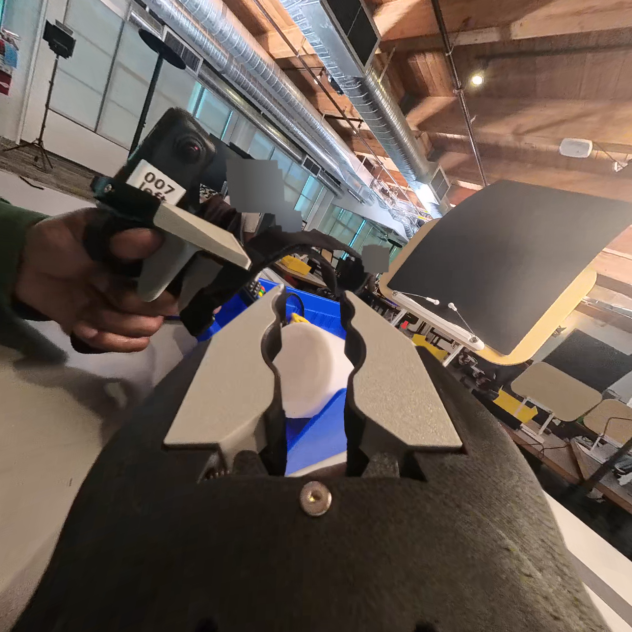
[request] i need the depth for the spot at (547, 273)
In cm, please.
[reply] 47 cm
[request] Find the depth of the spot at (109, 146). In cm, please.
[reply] 484 cm
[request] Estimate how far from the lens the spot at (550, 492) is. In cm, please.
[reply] 126 cm
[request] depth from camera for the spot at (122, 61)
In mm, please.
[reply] 4643 mm
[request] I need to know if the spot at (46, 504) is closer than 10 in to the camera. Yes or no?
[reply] Yes
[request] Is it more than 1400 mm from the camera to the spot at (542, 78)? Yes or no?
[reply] Yes
